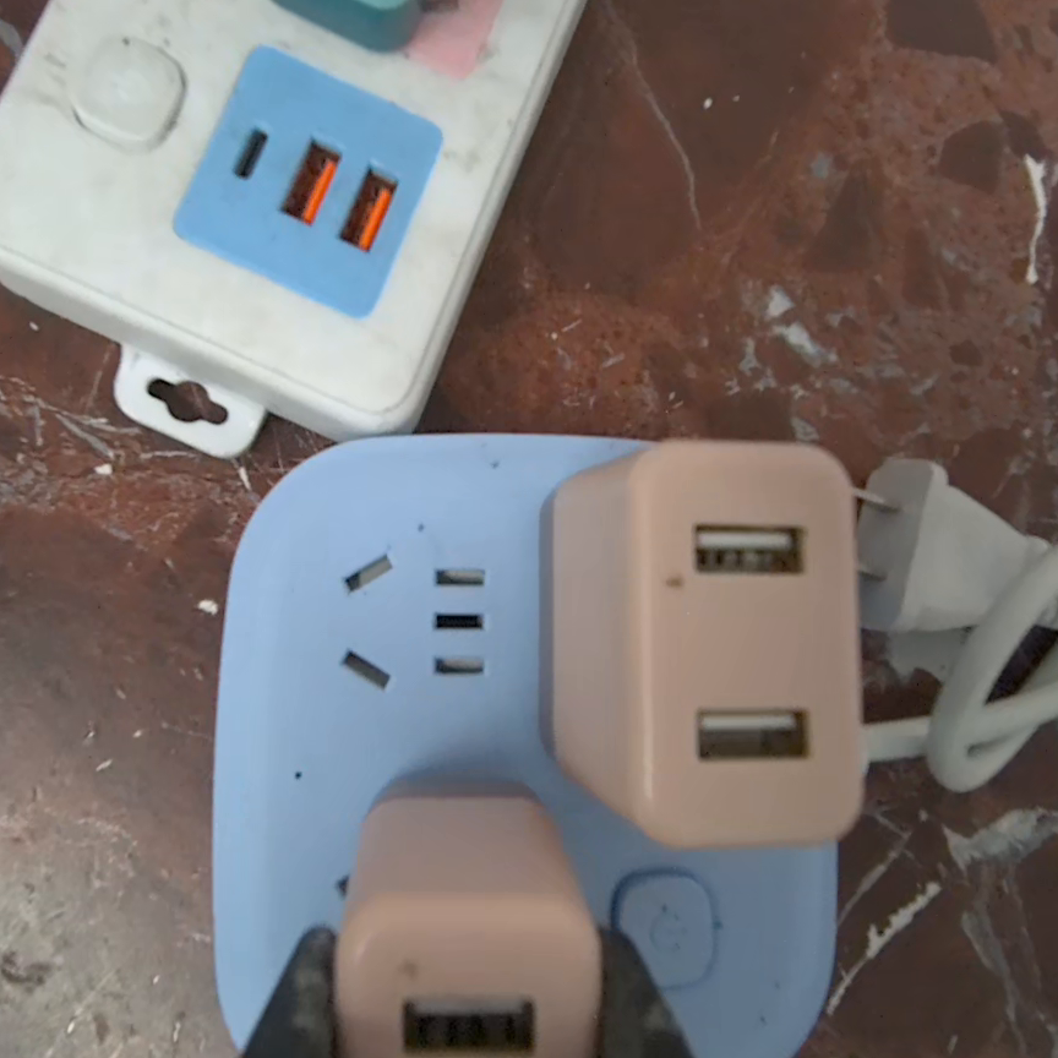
Input: Seen in the photo, is the white power strip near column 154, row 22 positioned left or right of the blue square socket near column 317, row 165?
Output: Left
Input: is a 20 mm opening between the fingers too small for the blue square socket? True or false?
Output: True
Input: Toward which side of the frame must the white power strip be moved to get to the light-blue square socket block near column 391, row 543? Say left or right.
Output: Right
Input: Hey, in this wrist-cam shot, is the light-blue square socket block near column 391, row 543 down or up from the blue square socket?
Output: Down
Input: In the picture, does the path from the white power strip to the light-blue square socket block near column 391, row 543 go down or up?
Output: Down
